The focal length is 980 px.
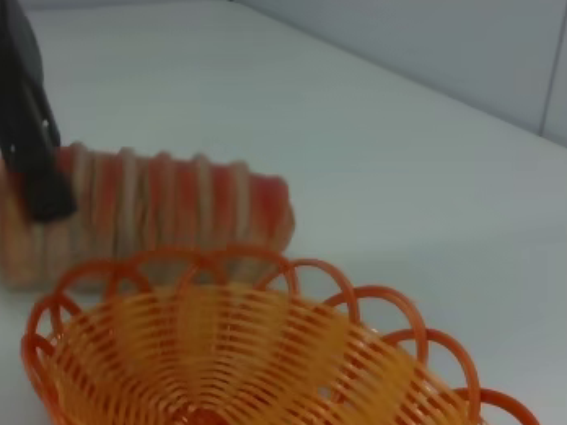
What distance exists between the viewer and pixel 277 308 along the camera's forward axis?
33.6 cm

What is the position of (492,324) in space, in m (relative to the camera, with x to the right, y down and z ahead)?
(0.085, 0.046, 0.407)

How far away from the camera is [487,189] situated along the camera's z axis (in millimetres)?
544

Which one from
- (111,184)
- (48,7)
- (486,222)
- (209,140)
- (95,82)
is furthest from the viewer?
(48,7)

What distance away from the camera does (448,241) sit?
0.479 metres

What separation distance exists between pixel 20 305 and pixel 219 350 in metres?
0.104

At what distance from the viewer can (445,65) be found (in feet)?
2.258

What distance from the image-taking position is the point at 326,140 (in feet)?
1.971

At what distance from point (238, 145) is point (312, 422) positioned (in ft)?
0.960

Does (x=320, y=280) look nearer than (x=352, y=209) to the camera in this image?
Yes

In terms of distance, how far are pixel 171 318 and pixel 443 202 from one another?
22.9cm

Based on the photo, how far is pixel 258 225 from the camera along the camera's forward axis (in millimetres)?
396

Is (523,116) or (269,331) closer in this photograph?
(269,331)

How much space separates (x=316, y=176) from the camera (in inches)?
21.51

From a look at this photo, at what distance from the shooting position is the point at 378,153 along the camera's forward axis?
0.585 metres

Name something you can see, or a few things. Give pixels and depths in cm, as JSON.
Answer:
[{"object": "bread", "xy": [168, 204], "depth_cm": 38.4}]

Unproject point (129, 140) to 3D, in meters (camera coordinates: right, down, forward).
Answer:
(-0.091, -0.042, 0.580)

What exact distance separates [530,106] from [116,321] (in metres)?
0.382
